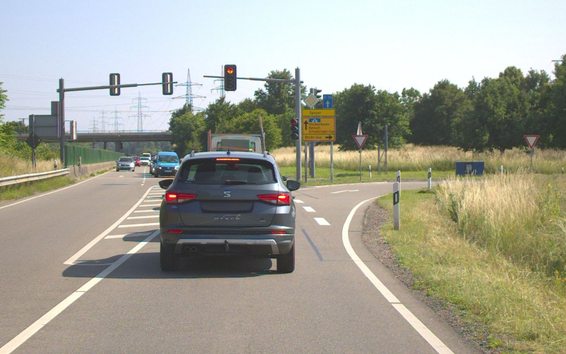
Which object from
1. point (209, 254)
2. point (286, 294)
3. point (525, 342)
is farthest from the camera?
point (209, 254)

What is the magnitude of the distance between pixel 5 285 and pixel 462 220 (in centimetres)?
1669

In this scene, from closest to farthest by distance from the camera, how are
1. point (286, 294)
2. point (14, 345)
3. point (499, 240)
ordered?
point (14, 345), point (286, 294), point (499, 240)

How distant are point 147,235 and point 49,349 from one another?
1411cm

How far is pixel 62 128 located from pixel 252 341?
61908 mm

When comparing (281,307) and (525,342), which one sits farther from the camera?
(281,307)

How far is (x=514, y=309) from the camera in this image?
1247 centimetres

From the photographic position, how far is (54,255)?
1902cm

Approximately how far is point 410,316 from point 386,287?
9.23ft

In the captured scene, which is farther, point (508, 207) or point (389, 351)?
point (508, 207)

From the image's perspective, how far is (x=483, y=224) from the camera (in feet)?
86.0

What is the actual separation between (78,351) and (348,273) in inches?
296

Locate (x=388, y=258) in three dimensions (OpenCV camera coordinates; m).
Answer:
(1.64, 1.27, 19.72)

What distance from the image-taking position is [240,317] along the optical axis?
12.0 m

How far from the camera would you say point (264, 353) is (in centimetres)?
987

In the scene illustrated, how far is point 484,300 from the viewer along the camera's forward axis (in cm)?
1336

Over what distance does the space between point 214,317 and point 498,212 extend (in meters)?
14.6

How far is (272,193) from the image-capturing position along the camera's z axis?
52.4 feet

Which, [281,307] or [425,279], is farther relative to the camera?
[425,279]

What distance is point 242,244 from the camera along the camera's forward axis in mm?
15762

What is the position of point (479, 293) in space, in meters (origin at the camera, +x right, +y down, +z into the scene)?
(2.18, 1.28, 13.96)

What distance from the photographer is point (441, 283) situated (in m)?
15.4

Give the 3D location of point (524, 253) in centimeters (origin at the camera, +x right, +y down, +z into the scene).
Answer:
(396, 124, 2071)
